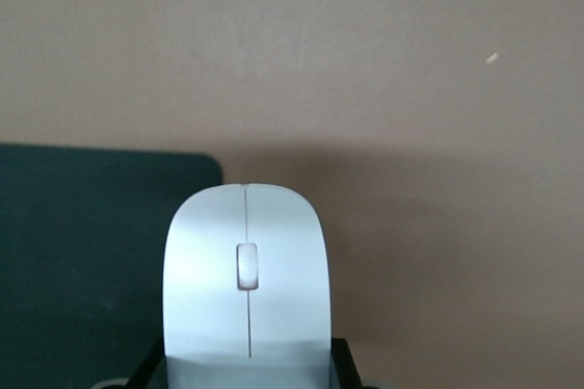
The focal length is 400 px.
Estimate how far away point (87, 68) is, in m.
0.20
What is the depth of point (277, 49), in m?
0.19
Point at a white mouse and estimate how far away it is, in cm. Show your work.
Position in the image: (246, 302)
Edges: (163, 317), (329, 317)
Span in the image = 329 - 163 = 166 px
True span ≈ 5.8 cm
Depth = focal length × true span / span in the image = 400 × 5.8 / 166 = 14.0 cm
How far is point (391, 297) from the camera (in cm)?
21.9
